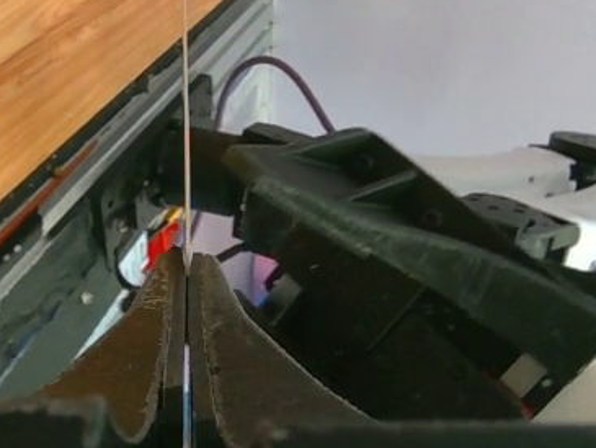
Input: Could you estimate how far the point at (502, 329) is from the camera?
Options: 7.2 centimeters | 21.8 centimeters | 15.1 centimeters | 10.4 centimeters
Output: 21.8 centimeters
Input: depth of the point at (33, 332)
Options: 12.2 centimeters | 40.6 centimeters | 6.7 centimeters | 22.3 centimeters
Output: 40.6 centimeters
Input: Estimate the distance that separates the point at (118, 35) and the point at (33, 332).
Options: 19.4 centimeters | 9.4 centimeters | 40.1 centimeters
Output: 19.4 centimeters
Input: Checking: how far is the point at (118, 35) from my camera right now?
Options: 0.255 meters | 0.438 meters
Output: 0.438 meters
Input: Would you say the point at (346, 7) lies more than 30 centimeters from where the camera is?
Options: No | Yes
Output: Yes
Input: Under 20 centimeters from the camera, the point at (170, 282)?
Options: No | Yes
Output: Yes
